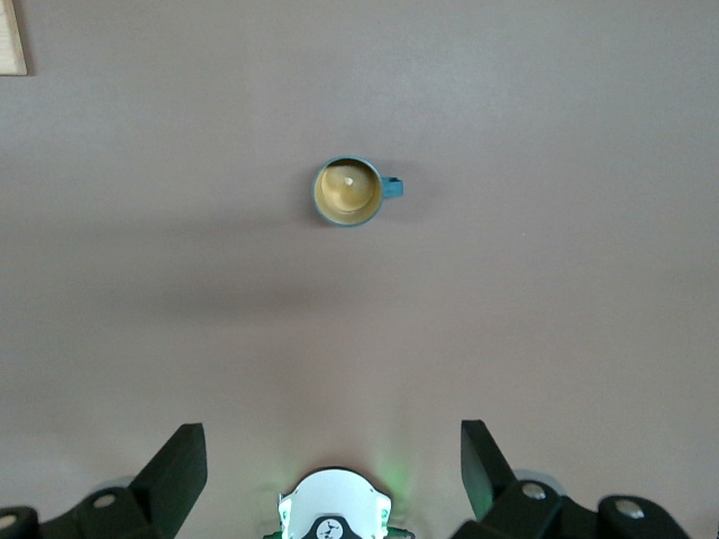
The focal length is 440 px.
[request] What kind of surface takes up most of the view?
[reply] It is a plain, smooth, greyish surface.
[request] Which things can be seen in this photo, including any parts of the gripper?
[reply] A mug, black gripper fingers, a white rounded device, and the corner of a pale, wood-like object.
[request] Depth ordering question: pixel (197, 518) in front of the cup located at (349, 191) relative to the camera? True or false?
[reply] false
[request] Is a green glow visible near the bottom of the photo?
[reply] Yes, there is a faint green glow near the white device at the bottom.
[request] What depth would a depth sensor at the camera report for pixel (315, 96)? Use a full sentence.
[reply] The depth of pixel (315, 96) is 554 mm.
